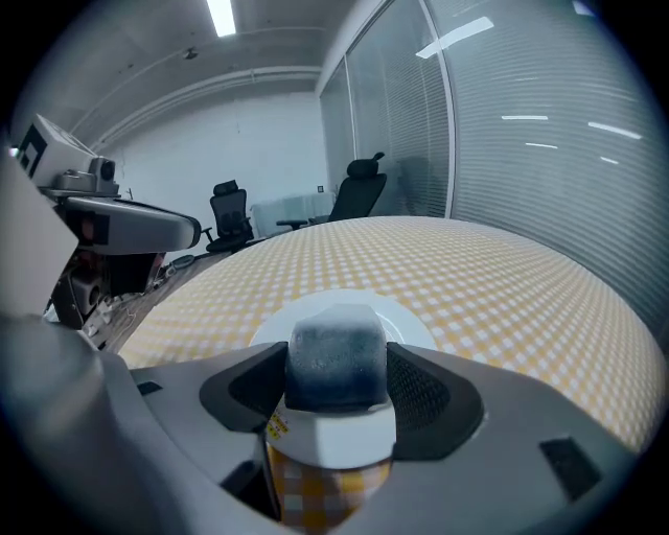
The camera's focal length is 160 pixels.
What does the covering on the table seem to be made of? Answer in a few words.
Checked cloth
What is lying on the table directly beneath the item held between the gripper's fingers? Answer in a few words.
A white plate
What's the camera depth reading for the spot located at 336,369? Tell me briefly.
Maybe 83 millimetres.
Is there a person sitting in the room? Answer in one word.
No
